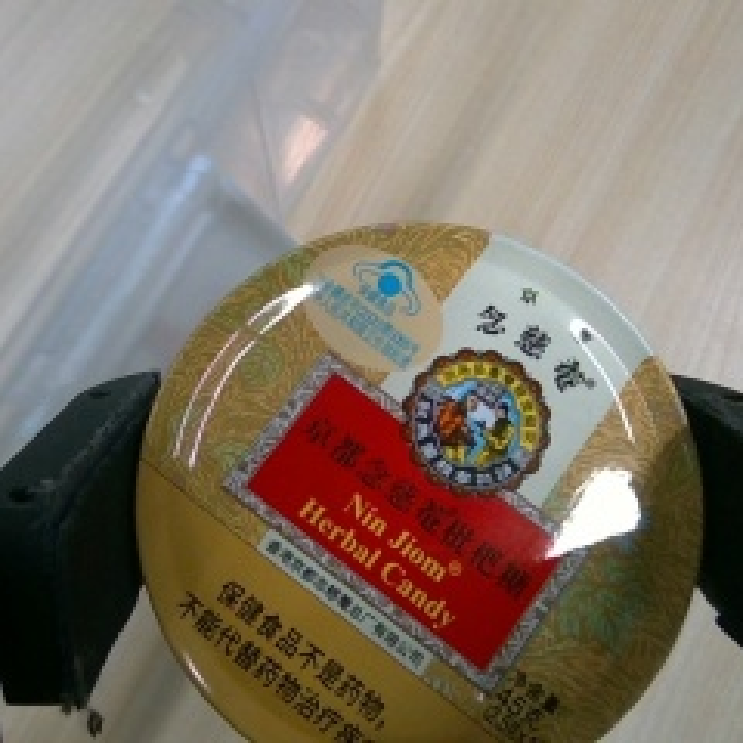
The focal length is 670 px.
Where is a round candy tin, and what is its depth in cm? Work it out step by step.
Location: (422, 496)
Edges: (140, 482), (698, 482)
Size in pixels = 698 - 140 = 558 px
Actual size ≈ 6.7 cm
Distance = focal length · actual size / size in pixels = 670 · 6.7 / 558 = 8.0 cm
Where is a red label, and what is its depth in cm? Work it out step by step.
Location: (450, 549)
Edges: (288, 429), (524, 609)
Size in pixels = √((524 - 288)² + (609 - 429)²) = 297 px
Actual size ≈ 3.5 cm
Distance = focal length · actual size / size in pixels = 670 · 3.5 / 297 = 7.9 cm
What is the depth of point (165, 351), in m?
0.222
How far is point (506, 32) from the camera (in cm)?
24.8
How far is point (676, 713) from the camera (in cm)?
19.8
